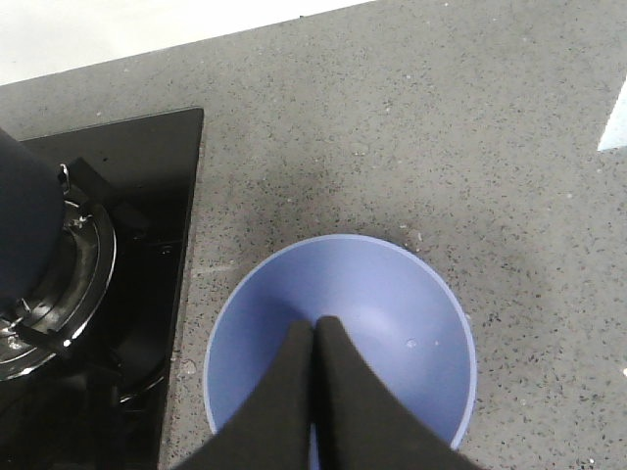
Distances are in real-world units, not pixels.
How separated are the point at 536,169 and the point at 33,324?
408 mm

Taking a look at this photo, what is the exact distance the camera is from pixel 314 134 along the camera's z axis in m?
0.43

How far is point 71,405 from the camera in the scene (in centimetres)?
36.1

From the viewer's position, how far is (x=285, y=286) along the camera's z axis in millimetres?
314

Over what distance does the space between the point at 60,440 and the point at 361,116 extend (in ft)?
1.14

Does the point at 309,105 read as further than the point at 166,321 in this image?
Yes

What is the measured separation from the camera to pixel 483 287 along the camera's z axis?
1.084ft

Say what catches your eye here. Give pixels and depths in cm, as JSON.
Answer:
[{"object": "periwinkle bowl", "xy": [392, 295], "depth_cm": 30.8}]

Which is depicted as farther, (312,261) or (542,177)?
(542,177)

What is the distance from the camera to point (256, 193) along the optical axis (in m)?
0.42

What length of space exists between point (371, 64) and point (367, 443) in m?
0.43

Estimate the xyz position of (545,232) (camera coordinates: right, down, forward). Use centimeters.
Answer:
(16.0, 0.5, 33.8)

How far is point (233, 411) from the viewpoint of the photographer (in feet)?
0.91

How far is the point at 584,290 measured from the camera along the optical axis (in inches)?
12.36

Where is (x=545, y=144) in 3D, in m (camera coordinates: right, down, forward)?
(0.175, -0.062, 0.371)

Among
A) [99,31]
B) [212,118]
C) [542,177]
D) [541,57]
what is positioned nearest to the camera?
[542,177]

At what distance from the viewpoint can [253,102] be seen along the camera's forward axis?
47.2 cm

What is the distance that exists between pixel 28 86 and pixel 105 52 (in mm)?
108
